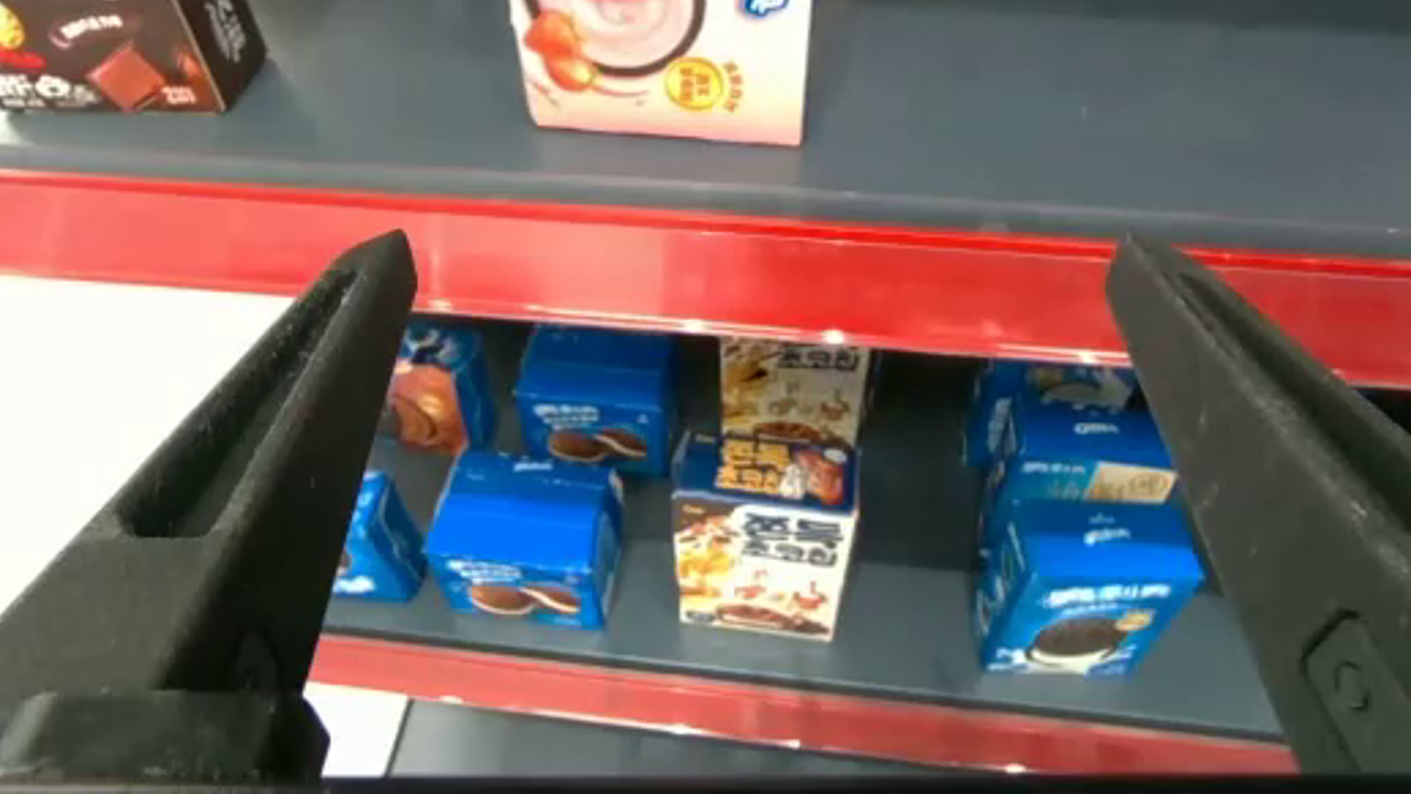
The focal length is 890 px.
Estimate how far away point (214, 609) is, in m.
0.072
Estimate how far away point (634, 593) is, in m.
0.627
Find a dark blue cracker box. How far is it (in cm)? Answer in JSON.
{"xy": [596, 372], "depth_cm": 65.5}
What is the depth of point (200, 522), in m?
0.082
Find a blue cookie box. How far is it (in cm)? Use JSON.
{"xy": [383, 547], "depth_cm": 59.1}
